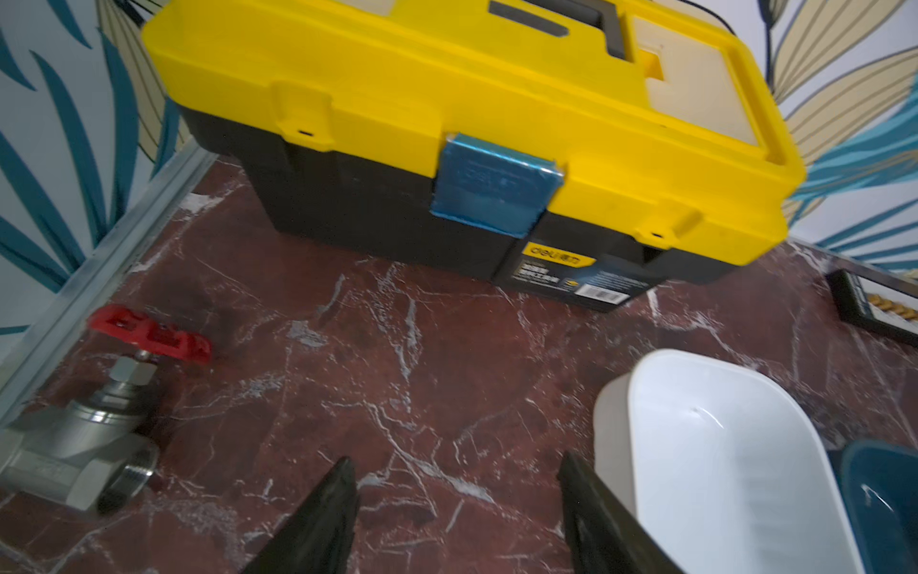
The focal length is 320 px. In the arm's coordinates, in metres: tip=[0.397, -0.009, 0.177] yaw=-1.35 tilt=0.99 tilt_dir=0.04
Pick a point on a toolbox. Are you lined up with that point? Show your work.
Toolbox: at (556, 148)
Spot straight below the gripper: (400, 471)
Gap right in the image ≈ 0.051 m
Gap up in the image ≈ 0.136 m
Image right, in the arm's axes = (cos(yaw), sin(yaw)) = (cos(-1.35), sin(-1.35)) = (0.219, -0.976)
Image up, in the arm's axes = (-sin(yaw), cos(yaw)) = (0.976, 0.219)
Move = gap right × image right + gap up × image up = 0.051 × (0.219, -0.976) + 0.136 × (0.976, 0.219) = (0.144, -0.020) m
New position = tip + move = (0.397, -0.009) + (0.144, -0.020) = (0.541, -0.029) m
Length of the move = √(0.144² + (-0.020)²) = 0.145 m
Lined up (within 0.02 m)? 0.145 ≥ 0.02, so no
